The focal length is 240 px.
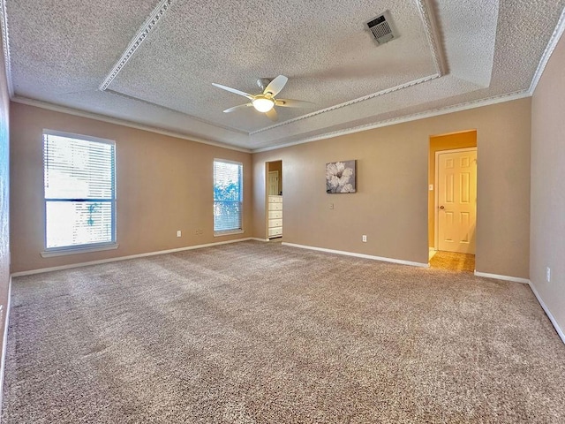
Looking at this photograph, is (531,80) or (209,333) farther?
(531,80)

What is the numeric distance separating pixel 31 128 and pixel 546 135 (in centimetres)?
629

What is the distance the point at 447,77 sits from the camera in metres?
2.96

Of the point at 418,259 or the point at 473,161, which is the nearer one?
the point at 418,259

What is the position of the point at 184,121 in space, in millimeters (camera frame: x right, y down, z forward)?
(-1819, -1687, 4566)

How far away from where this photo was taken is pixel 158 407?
124cm

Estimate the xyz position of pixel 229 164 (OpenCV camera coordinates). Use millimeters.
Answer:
(-1353, -1216, 6309)

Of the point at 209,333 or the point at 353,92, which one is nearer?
the point at 209,333

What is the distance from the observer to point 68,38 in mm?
2256

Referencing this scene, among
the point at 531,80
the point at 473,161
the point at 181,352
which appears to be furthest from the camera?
the point at 473,161

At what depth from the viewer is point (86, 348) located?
5.77ft

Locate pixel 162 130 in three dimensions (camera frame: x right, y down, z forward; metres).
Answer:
(-2.39, -1.63, 4.90)

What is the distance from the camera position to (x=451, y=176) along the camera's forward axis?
5.04m

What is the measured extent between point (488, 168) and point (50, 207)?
637 cm

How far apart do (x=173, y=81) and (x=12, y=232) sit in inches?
121

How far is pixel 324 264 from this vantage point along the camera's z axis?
4.11m

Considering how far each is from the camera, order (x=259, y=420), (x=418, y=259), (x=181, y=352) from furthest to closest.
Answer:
1. (x=418, y=259)
2. (x=181, y=352)
3. (x=259, y=420)

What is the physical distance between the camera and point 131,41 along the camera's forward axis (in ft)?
7.62

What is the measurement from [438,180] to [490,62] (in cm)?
310

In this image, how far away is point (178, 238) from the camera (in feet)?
17.2

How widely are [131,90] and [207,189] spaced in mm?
2675

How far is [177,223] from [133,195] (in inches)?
39.8

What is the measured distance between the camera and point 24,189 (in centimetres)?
346
